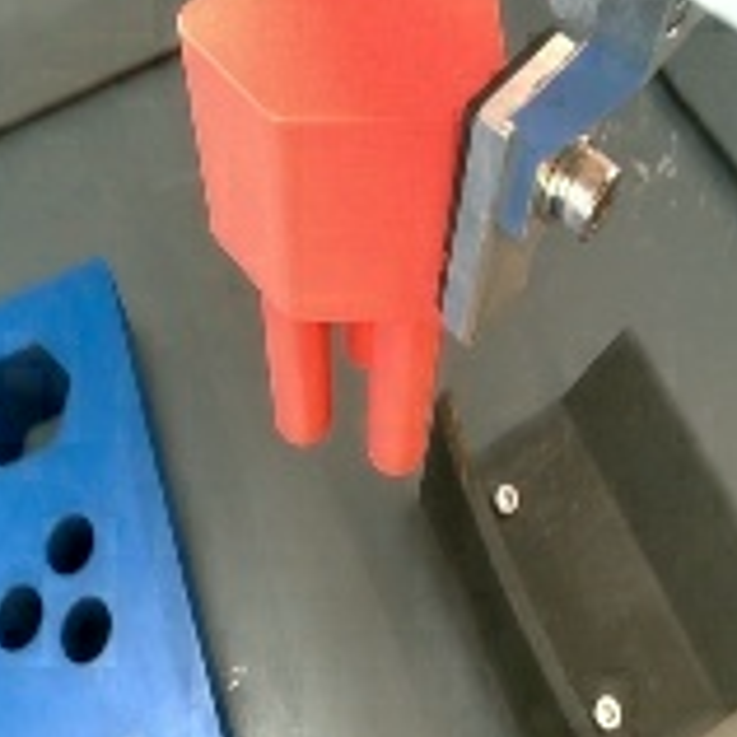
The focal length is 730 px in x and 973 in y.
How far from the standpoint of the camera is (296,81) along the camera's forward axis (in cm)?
12.0

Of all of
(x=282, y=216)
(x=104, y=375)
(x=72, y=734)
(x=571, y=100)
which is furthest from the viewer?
(x=104, y=375)

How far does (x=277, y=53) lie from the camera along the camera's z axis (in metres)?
0.123

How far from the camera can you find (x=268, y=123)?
4.60 inches

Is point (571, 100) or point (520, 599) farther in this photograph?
point (520, 599)

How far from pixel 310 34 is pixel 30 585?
0.702 feet

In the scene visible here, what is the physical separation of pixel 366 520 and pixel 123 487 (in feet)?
0.360

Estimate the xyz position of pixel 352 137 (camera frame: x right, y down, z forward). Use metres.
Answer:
(-0.003, -0.028, 0.118)

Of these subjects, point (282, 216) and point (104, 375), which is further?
point (104, 375)

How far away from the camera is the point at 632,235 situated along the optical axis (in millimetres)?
399

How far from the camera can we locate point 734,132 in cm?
40.7

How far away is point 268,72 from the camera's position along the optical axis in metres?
0.121

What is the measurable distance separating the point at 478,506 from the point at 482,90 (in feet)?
0.586

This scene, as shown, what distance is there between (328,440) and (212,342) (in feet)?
0.236

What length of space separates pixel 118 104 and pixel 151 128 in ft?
0.084

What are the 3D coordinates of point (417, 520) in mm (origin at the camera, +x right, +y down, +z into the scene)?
(22, 52, 338)

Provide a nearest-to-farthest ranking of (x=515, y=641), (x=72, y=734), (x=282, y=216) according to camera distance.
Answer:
1. (x=282, y=216)
2. (x=72, y=734)
3. (x=515, y=641)

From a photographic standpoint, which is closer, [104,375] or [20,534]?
[20,534]

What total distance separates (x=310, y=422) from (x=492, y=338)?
0.642 ft

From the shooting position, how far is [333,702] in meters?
0.308

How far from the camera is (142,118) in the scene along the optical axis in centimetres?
42.0

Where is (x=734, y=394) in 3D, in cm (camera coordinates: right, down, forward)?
(17.9, 0.9, 36.7)

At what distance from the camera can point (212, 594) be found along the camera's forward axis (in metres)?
0.322
